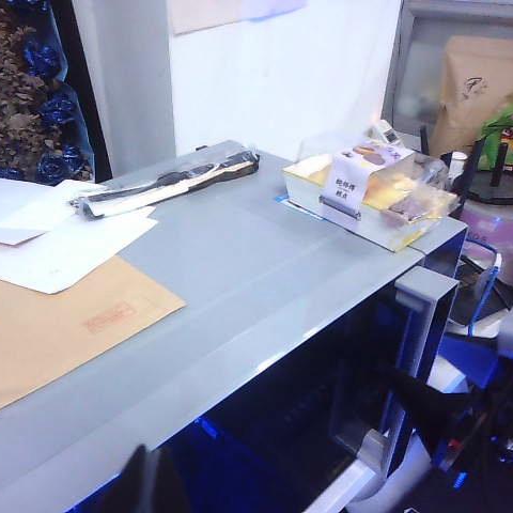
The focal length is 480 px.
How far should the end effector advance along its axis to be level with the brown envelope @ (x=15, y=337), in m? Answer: 0.197 metres
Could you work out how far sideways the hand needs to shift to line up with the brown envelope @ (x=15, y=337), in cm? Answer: Left by 11.7 centimetres
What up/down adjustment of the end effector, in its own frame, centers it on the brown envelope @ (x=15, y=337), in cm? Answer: Down by 12.8 centimetres
